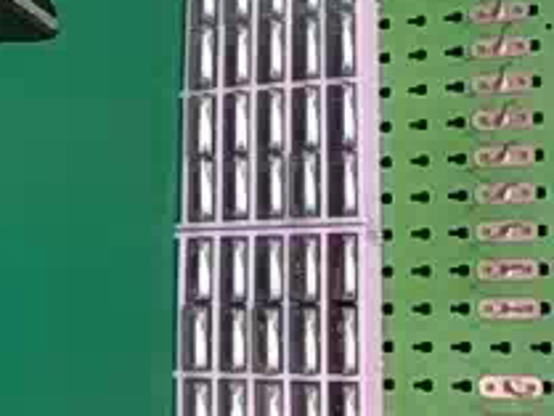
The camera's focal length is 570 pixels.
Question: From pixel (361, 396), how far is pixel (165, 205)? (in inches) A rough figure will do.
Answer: 12

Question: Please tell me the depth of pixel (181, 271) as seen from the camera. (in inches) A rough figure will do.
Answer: 27

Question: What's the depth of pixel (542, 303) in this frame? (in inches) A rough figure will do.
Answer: 28

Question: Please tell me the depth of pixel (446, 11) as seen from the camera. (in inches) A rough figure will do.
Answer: 31

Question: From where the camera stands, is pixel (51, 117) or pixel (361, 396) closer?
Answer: pixel (51, 117)

